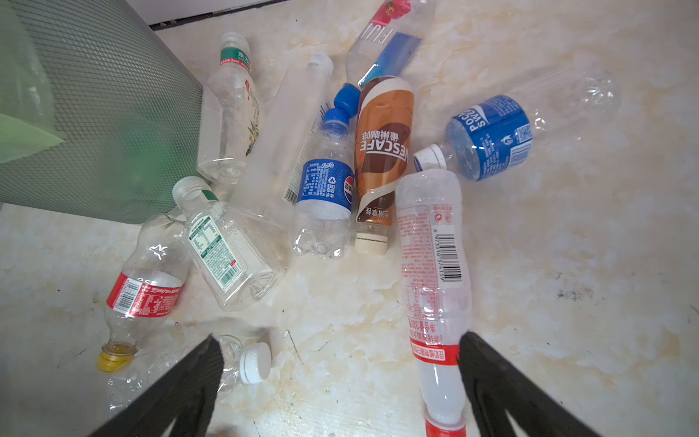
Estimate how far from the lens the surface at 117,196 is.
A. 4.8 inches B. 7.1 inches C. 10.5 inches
C
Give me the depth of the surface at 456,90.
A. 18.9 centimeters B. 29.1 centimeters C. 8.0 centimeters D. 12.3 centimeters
B
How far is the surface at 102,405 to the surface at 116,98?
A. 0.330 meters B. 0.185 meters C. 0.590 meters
A
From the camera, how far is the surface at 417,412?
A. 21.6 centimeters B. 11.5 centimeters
A
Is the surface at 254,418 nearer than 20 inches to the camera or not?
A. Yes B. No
A
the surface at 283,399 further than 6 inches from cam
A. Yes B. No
A
